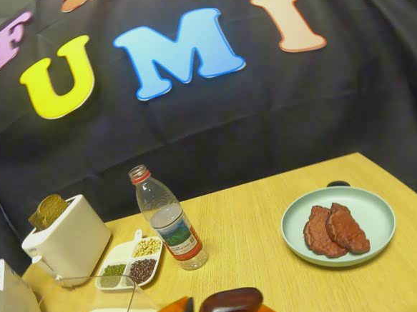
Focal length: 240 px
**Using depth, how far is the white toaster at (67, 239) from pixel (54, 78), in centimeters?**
66.0cm

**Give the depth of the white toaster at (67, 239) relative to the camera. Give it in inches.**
17.0in

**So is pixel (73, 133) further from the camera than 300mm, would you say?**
yep

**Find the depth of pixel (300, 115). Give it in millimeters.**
676mm

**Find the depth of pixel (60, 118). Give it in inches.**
28.1in

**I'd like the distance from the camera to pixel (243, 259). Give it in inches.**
14.1in

